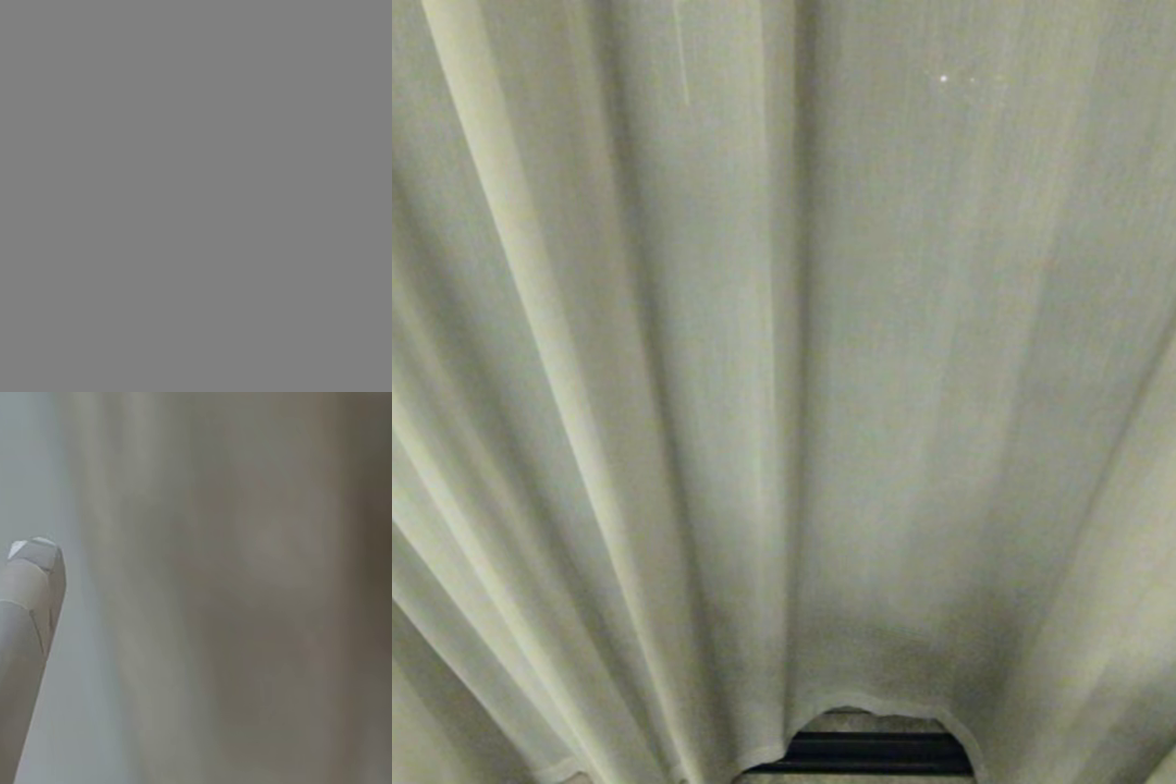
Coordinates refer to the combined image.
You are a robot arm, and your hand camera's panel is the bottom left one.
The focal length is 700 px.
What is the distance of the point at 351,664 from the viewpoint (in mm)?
273

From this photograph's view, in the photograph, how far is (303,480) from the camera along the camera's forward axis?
0.245 m

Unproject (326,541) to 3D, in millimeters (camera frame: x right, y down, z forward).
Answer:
(49, -17, 257)

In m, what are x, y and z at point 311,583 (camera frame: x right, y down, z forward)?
(0.045, -0.002, 0.266)

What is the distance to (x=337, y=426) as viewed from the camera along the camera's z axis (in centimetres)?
23.2

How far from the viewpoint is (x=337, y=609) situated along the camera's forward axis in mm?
269

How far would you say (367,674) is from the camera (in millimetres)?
272

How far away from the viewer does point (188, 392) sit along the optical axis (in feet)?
0.758

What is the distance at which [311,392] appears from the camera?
8.91 inches

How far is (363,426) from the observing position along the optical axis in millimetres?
230

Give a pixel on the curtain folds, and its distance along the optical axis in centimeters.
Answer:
[320,426], 23.3 centimeters
